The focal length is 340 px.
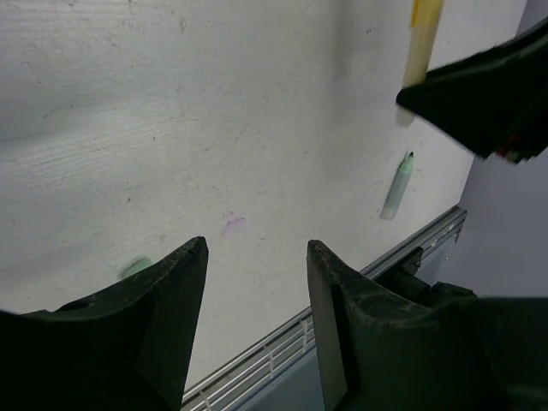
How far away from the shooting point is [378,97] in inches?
14.76

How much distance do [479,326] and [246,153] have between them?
0.854 ft

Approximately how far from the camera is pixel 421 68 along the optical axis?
0.830ft

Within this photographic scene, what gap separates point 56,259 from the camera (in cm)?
21.6

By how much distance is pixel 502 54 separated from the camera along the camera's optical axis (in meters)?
0.238

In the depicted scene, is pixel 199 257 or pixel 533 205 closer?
pixel 199 257

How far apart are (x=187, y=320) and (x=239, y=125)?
0.184 m

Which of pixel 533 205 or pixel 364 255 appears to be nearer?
pixel 364 255

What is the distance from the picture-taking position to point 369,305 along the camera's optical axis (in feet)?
0.250

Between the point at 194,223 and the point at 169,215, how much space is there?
2.5 centimetres

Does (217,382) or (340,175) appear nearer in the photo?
(340,175)

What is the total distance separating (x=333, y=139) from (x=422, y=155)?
0.226 m

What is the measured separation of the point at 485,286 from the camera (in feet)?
2.619

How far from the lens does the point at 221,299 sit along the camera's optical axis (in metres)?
0.341

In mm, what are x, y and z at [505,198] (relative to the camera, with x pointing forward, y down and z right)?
(694, -22, 497)

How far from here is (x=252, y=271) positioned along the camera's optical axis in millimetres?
355

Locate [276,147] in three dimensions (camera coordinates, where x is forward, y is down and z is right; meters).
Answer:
(0.304, -0.055, 0.008)
